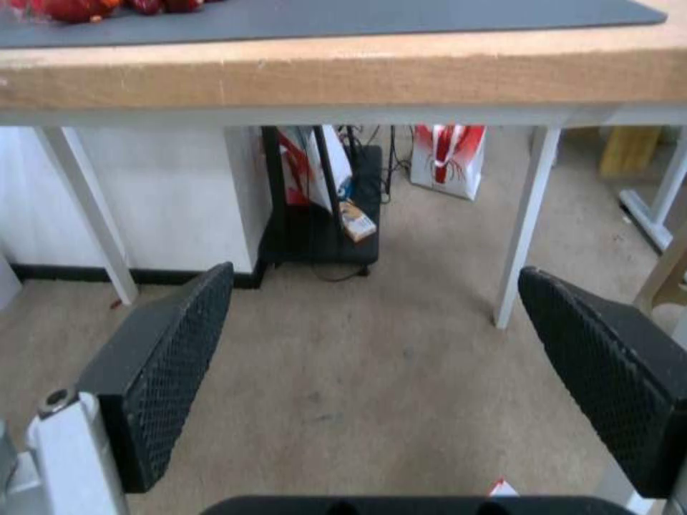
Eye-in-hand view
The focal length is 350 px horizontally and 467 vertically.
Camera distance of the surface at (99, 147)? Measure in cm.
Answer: 98.0 cm.
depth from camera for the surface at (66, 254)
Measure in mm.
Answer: 1195 mm.
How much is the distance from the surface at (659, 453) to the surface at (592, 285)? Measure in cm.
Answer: 130.5 cm.
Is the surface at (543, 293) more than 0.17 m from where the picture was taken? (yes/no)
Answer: No.
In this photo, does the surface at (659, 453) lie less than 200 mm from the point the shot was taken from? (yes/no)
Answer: Yes.
